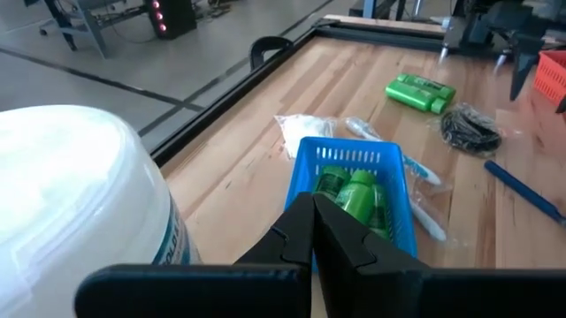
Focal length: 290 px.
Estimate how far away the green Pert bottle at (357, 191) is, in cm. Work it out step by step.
Real span ≈ 3.2 cm
Edge pixels: (347, 184), (374, 203)
Apparent span = √((374 - 347)² + (203 - 184)²) = 33 px
Distance from the camera = focal length × real span / apparent span = 290 × 3.2 / 33 = 28.1 cm
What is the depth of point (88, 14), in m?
2.903
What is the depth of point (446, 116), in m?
0.442
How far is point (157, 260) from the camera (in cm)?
9.6
